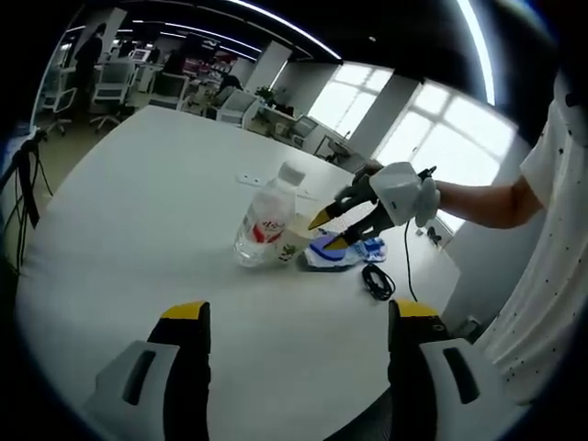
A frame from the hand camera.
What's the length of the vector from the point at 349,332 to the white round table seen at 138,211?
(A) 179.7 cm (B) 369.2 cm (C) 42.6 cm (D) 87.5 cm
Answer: C
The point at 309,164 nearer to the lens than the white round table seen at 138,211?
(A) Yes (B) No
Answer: B
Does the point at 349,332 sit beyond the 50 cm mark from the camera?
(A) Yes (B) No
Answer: B
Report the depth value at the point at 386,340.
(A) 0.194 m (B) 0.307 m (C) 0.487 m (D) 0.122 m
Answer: B
